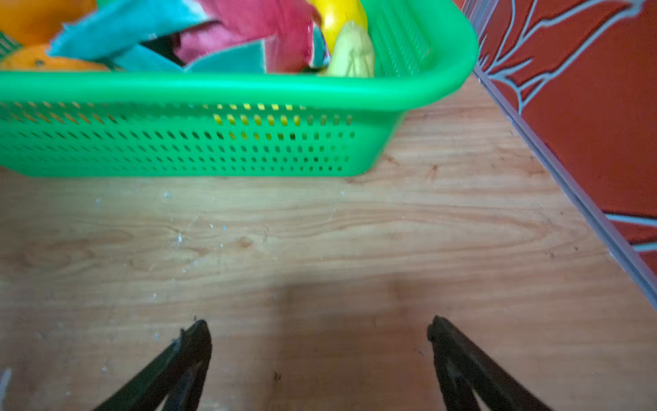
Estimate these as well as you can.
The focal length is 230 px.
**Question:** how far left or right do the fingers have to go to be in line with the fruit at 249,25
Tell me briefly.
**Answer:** 4.8 cm left, roughly.

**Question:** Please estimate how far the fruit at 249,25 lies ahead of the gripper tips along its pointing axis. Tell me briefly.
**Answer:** The fruit at 249,25 is 13.4 cm ahead.

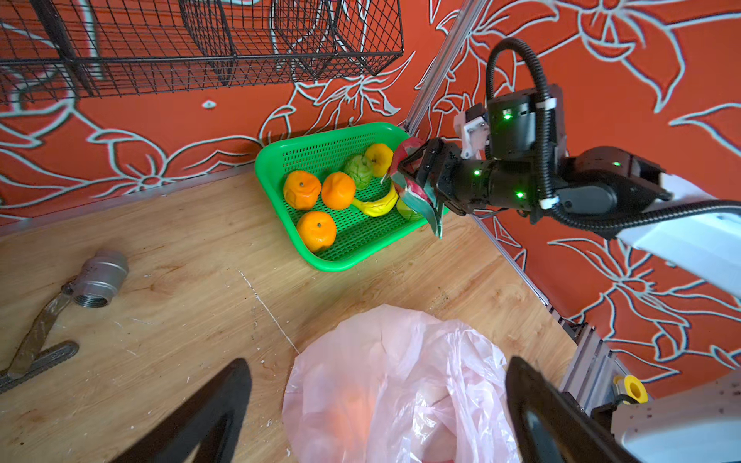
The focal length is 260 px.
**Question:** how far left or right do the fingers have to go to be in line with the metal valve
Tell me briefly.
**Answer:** 35.8 cm left, roughly.

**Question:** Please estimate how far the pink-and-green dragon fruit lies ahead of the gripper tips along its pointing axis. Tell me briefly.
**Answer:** The pink-and-green dragon fruit is 32.5 cm ahead.

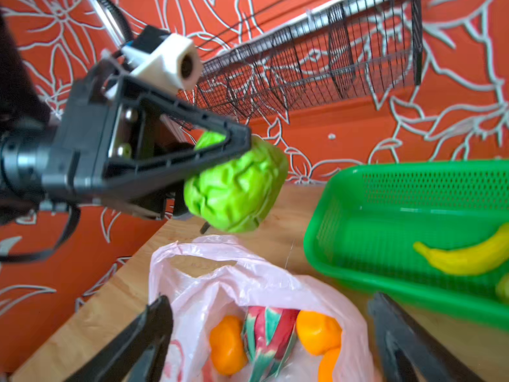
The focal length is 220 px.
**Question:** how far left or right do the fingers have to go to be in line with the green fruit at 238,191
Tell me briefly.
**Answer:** 1.8 cm left, roughly.

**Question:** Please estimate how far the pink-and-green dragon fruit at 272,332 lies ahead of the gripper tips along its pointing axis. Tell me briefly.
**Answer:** The pink-and-green dragon fruit at 272,332 is 12.9 cm ahead.

